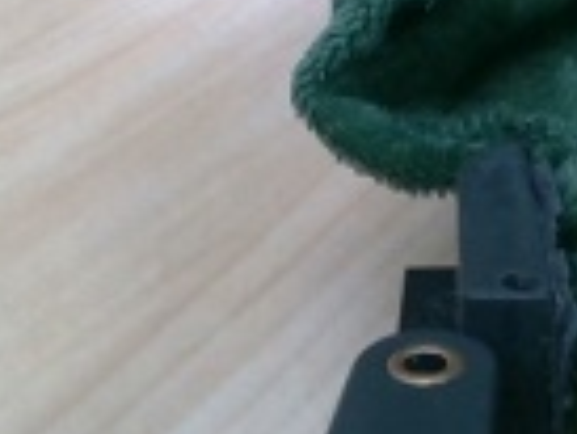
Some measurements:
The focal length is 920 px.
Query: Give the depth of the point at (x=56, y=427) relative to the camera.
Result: 225 millimeters
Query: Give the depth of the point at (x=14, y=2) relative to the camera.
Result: 298 millimeters
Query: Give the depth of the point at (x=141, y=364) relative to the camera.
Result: 229 millimeters
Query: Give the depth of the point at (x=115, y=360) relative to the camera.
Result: 230 millimeters
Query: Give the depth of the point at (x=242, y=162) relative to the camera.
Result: 254 millimeters
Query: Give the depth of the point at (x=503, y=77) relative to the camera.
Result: 152 millimeters
